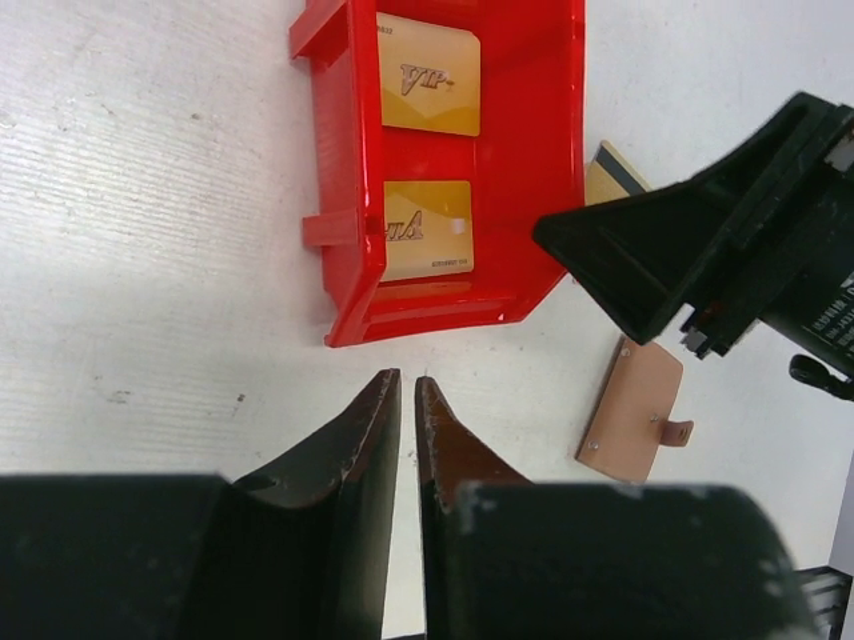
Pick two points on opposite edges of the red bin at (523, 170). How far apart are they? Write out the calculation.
Physical span: about 12.9 cm
Opposite edges: (319, 173), (582, 173)
Apparent span = 582 - 319 = 263 px
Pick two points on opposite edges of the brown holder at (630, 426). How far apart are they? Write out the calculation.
Physical span: about 7.7 cm
Opposite edges: (600, 397), (690, 433)
Apparent span = sqrt((690 - 600)^2 + (433 - 397)^2) = 97 px
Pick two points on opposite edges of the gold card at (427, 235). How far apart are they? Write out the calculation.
Physical span: about 5.1 cm
Opposite edges: (427, 182), (427, 275)
Apparent span = 275 - 182 = 93 px
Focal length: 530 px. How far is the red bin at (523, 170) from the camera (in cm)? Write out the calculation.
Depth = focal length * physical span / apparent span = 530 * 12.9 / 263 = 26.0 cm
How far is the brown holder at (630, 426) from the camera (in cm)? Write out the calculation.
Depth = focal length * physical span / apparent span = 530 * 7.7 / 97 = 42.1 cm
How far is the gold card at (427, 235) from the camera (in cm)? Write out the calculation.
Depth = focal length * physical span / apparent span = 530 * 5.1 / 93 = 29.1 cm
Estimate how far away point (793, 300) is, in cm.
18.8
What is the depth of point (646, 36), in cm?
37.7
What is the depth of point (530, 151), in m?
0.273
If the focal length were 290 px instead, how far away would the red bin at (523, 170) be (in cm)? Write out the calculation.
Depth = focal length * physical span / apparent span = 290 * 12.9 / 263 = 14.2 cm
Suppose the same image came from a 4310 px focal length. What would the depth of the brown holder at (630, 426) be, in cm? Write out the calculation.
Depth = focal length * physical span / apparent span = 4310 * 7.7 / 97 = 342.1 cm
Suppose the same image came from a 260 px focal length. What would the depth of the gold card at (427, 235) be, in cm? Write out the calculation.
Depth = focal length * physical span / apparent span = 260 * 5.1 / 93 = 14.3 cm
